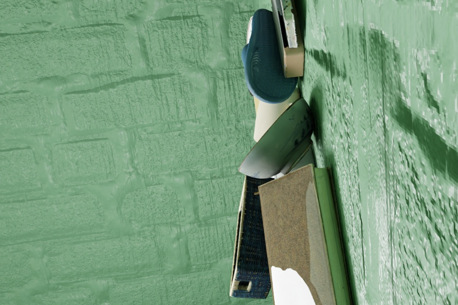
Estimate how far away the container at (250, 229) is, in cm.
86.4
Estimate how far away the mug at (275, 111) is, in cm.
84.6
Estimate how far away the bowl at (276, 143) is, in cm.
69.2
